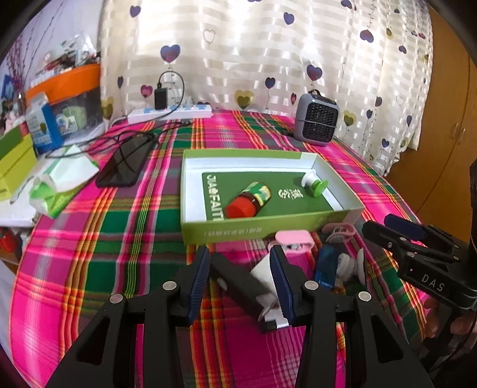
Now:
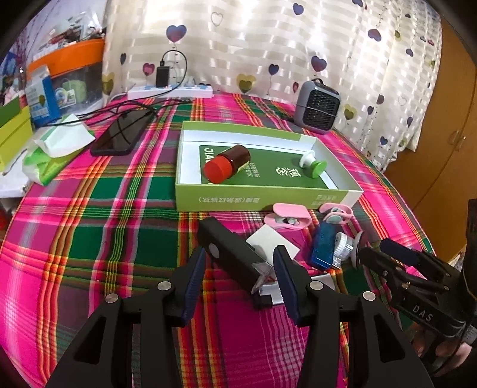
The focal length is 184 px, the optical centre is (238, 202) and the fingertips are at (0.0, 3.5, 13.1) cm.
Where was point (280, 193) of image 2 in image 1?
[283, 221]
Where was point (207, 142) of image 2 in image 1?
[210, 169]
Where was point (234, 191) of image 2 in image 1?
[237, 222]
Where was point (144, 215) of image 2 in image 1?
[154, 250]
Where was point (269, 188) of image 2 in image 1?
[271, 218]
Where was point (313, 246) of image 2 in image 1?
[316, 269]
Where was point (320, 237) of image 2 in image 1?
[323, 259]
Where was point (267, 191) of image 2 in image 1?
[270, 220]
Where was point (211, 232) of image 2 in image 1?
[219, 270]
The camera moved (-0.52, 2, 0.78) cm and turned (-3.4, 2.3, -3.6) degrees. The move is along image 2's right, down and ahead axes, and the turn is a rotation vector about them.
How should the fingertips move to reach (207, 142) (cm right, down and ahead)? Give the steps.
Same point in image 1: (210, 169)
Lens distortion: too large to triangulate
Estimated depth ≈ 27.1 cm
Right of the camera ≈ -4.7 cm
Down from the camera ≈ -9.2 cm
Offset = (right, down, depth) - fingertips = (-4.7, -9.2, 27.1) - (0.0, 3.5, 13.1) = (-4.7, -12.7, 14.0) cm
If I closed now, would that point be between the fingertips? no
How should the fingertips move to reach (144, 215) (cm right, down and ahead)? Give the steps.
Same point in image 1: (154, 250)
Lens distortion: too large to triangulate
Estimated depth ≈ 16.2 cm
Right of the camera ≈ -9.1 cm
Down from the camera ≈ 1.3 cm
Offset = (right, down, depth) - fingertips = (-9.1, 1.3, 16.2) - (0.0, 3.5, 13.1) = (-9.1, -2.2, 3.1) cm
If I closed now, would that point be between the fingertips? no
